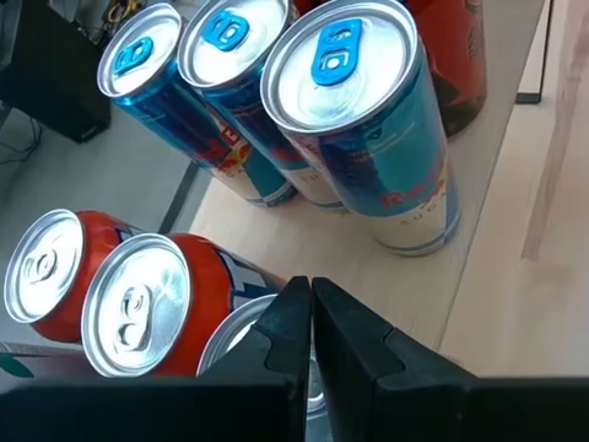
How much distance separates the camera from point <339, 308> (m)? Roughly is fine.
The estimated depth of point <339, 308> from the camera is 0.08 m.
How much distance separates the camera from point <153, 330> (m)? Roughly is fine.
The estimated depth of point <153, 330> from the camera is 0.14 m.
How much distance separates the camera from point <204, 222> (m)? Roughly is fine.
The estimated depth of point <204, 222> from the camera is 0.30 m.
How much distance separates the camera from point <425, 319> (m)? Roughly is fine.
The estimated depth of point <425, 319> from the camera is 0.22 m.
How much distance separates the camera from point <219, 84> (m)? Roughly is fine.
The estimated depth of point <219, 84> from the camera is 0.15 m.
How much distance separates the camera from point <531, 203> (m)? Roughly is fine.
The estimated depth of point <531, 203> from the camera is 0.35 m.
